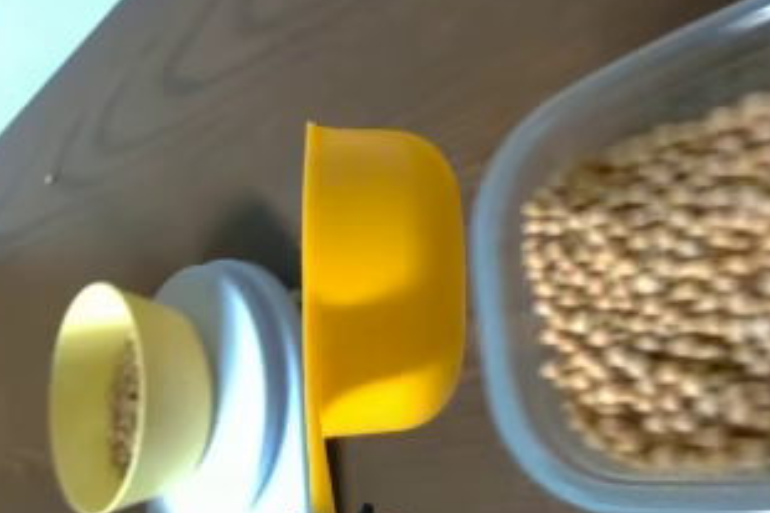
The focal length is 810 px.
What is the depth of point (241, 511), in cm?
39.0
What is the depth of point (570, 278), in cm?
23.2
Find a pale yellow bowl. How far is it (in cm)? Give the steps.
Location: (164, 335)
Opposite edges: (131, 293), (131, 504)
Span in the image = 504 - 293 = 211 px
Real span ≈ 10.1 cm
Depth = focal length * real span / span in the image = 810 * 10.1 / 211 = 38.8 cm
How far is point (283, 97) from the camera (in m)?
0.45
